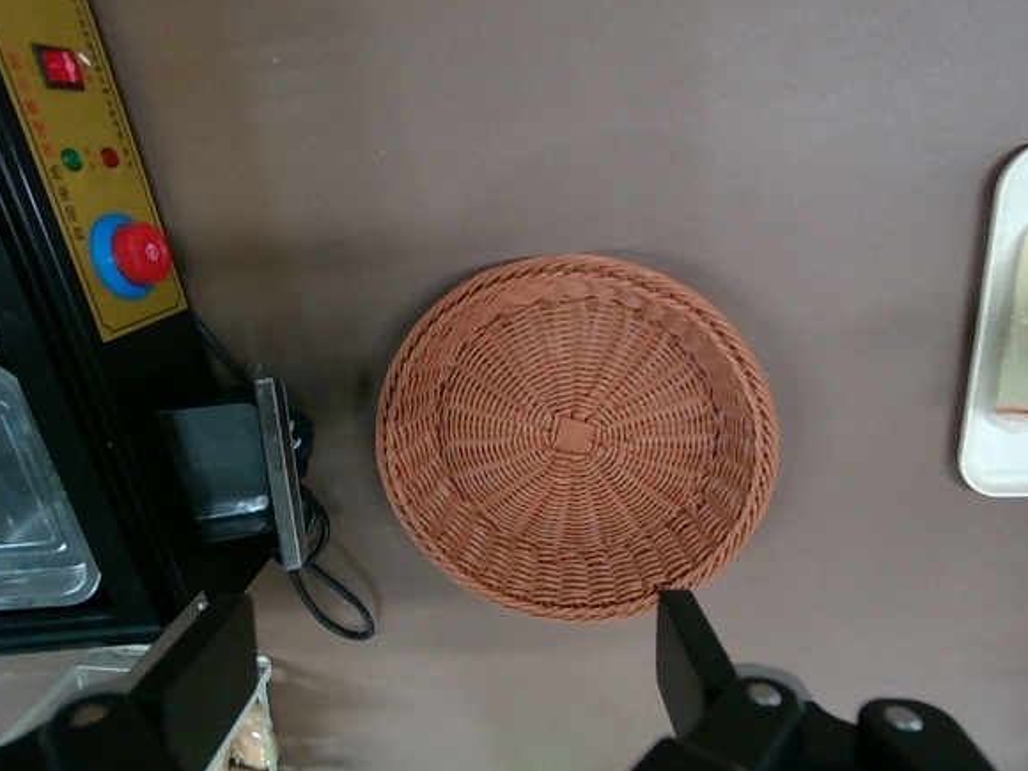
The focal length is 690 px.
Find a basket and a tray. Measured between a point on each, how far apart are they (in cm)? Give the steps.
Basket: pixel (576, 436), depth: about 54.4 cm
Tray: pixel (1021, 472), depth: about 53.7 cm
Offset in the image plane: about 35.1 cm
Depth offset = 54.4 - 53.7 = 0.7 cm
Distance = sqrt(offset in the image plane^2 + depth offset^2) = sqrt(35.1^2 + 0.7^2) = 35.1 cm
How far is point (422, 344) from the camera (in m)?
0.485
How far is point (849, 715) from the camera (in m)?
0.633
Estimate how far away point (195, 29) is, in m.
0.481
